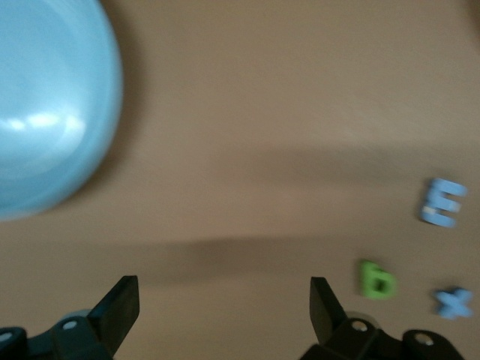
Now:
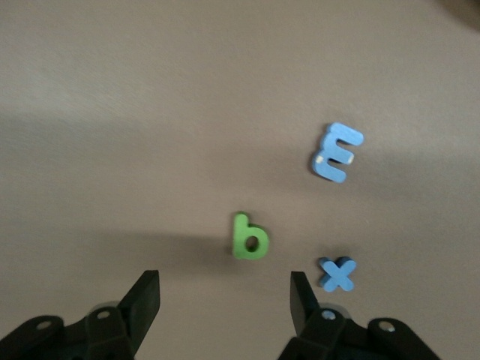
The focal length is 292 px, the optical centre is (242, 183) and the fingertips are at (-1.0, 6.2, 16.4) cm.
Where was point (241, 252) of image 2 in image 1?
[371, 292]
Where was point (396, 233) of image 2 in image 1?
out of view
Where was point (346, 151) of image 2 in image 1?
[450, 200]
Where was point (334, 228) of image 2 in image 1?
[446, 264]
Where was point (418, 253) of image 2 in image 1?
out of view
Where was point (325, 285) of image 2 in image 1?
[441, 312]
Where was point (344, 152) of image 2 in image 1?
[449, 202]
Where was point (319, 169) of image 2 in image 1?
[428, 218]
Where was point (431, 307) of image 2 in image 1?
out of view
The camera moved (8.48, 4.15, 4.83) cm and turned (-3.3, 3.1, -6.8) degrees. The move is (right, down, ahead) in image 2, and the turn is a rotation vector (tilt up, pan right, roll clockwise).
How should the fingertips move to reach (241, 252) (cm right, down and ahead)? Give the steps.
In image 1: (371, 292)
Lens distortion: small
Without the rotation = (371, 292) rotated by (3.3, -3.1, 6.8) degrees = (338, 284)
Disparity in x = 338 - 241 = 97 px
Pixels from centre = 338 - 242 = 96 px
Depth = (focal length · move right - pixels from centre · move ahead) / disparity = (292 · 8.48 - 96 · 4.83) / 97 = (2476.16 - 463.68) / 97 = 2012.48 / 97 = 20.7 cm
Right of the camera = (x - centre x) · depth / focal length = (241 - 242) · 20.7 / 292 = -0.1 cm
Down from the camera = (y - centre y) · depth / focal length = (252 - 183) · 20.7 / 292 = 4.9 cm
Offset = (right, down, depth) - fingertips = (-0.1, 4.9, 20.7) - (-1.0, 6.2, 16.4) = (0.9, -1.3, 4.3) cm
Between the fingers? no
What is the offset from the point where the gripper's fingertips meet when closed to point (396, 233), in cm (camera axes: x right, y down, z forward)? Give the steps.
In image 1: out of view, so can't triangulate
Depth by eye ≈ 21.4 cm
Right of the camera = (x - centre x) · depth / focal length = (396 - 242) · 21.4 / 292 = 11.3 cm
Down from the camera = (y - centre y) · depth / focal length = (233 - 183) · 21.4 / 292 = 3.7 cm
Offset = (right, down, depth) - fingertips = (11.3, 3.7, 21.4) - (-1.0, 6.2, 16.4) = (12.3, -2.5, 5.0) cm
Between the fingers? no
